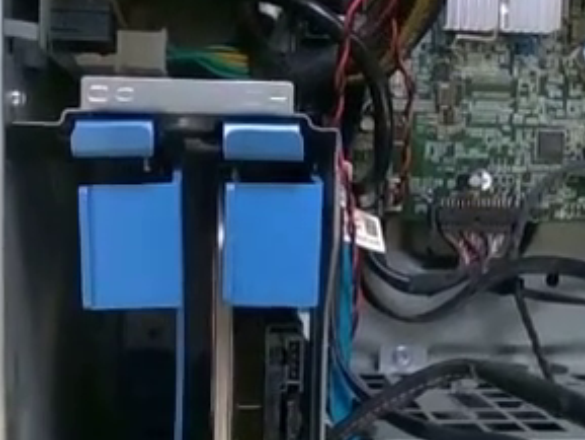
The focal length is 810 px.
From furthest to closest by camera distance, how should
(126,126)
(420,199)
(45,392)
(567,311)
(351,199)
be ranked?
(567,311), (420,199), (351,199), (45,392), (126,126)

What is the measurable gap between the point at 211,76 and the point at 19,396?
0.111 m

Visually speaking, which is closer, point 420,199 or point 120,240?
point 120,240

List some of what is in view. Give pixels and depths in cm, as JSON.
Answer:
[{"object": "disk", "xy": [282, 394], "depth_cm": 17.7}]

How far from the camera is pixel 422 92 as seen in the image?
31.3 cm

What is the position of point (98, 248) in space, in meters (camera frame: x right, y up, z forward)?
(-0.041, -0.006, 0.166)

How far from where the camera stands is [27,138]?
166mm

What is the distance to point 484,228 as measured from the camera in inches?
12.36

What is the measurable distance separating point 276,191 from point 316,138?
0.047 feet

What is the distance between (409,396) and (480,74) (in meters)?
0.130

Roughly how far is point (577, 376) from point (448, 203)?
8.8cm

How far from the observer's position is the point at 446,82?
0.314 metres

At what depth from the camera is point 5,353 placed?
0.155 meters

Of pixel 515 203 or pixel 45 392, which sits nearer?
pixel 45 392

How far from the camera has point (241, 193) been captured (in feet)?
0.554

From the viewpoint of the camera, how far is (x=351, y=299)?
0.249 meters

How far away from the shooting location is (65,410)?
23.6cm

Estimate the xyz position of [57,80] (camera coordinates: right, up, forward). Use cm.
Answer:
(-5.3, 3.1, 17.8)
